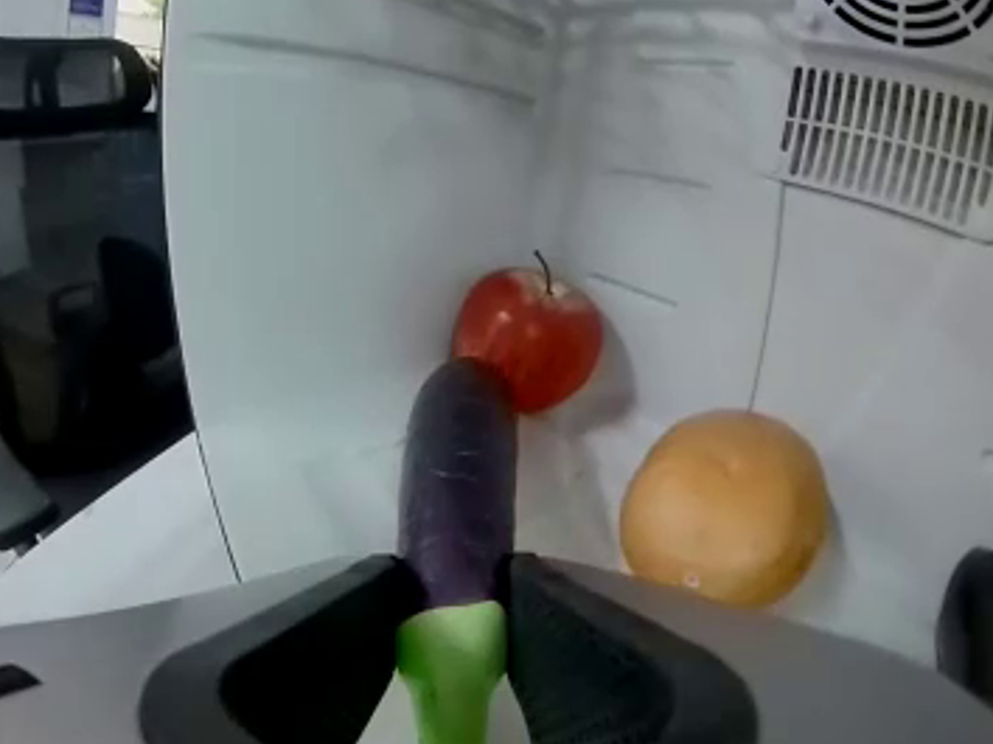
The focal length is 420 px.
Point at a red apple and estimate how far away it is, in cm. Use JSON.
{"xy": [528, 332], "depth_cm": 20.4}
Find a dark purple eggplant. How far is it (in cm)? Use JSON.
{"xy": [461, 459], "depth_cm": 11.2}
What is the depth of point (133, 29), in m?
2.545
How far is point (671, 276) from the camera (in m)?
0.195
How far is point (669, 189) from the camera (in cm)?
18.9
